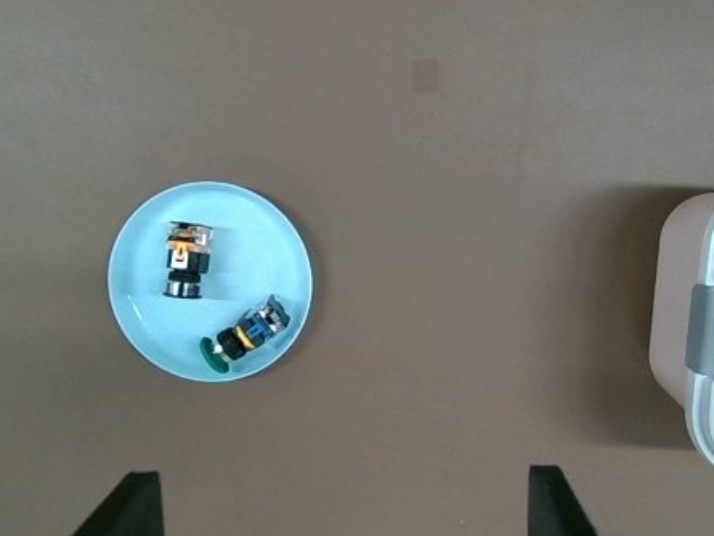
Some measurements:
1. If I wanted my jaws lined up with the light blue plate at (x=260, y=257), how far would I slide sideways (metres)?
left: 0.109 m
2. Is the light blue plate at (x=260, y=257) still farther away than 0.85 m along the line the tool tip is pointing? Reply YES or NO.
NO
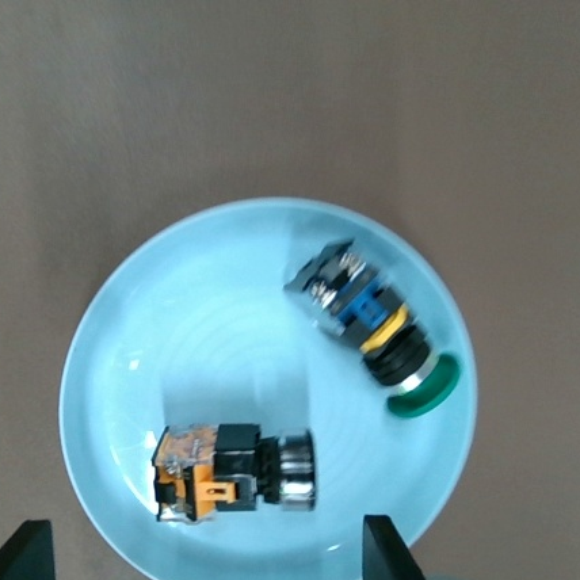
3. If I wanted my jaws lined up with the light blue plate at (x=193, y=335), how far would I slide sideways (metres)?
left: 0.013 m
4. Is the light blue plate at (x=193, y=335) still farther away than 0.038 m along the line the tool tip is pointing? Reply YES or NO.
YES
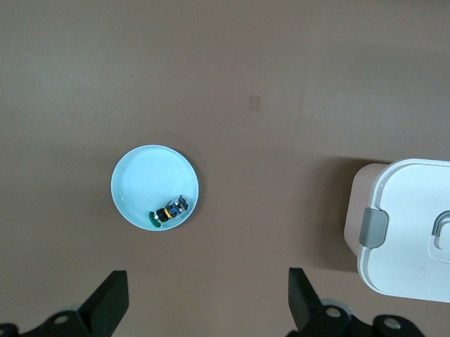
5. If I wanted my jaws lined up with the light blue plate at (x=152, y=175), how far would I slide sideways (metres)?
left: 0.151 m
6. Is the light blue plate at (x=152, y=175) still farther away than 0.2 m along the line the tool tip is pointing? Reply YES or NO.
YES
